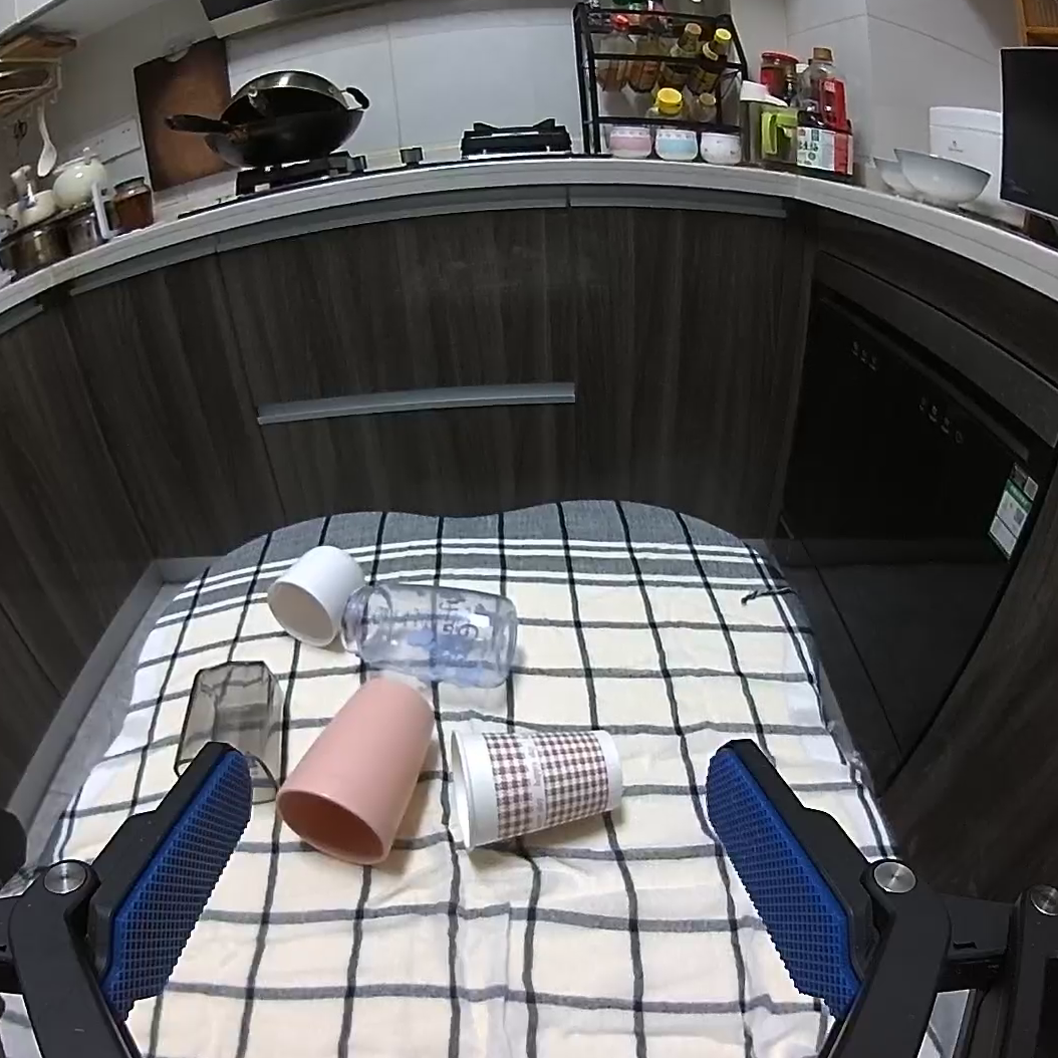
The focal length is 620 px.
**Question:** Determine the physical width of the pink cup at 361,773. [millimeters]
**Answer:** About 66 mm

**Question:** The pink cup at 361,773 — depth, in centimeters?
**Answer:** About 33.2 cm

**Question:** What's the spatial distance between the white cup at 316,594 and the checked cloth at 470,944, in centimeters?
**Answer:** About 28.0 cm

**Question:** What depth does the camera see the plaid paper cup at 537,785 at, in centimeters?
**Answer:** About 32.8 cm

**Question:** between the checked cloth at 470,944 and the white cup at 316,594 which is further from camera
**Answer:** The white cup

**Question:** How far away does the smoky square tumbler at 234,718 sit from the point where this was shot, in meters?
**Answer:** About 0.429 m

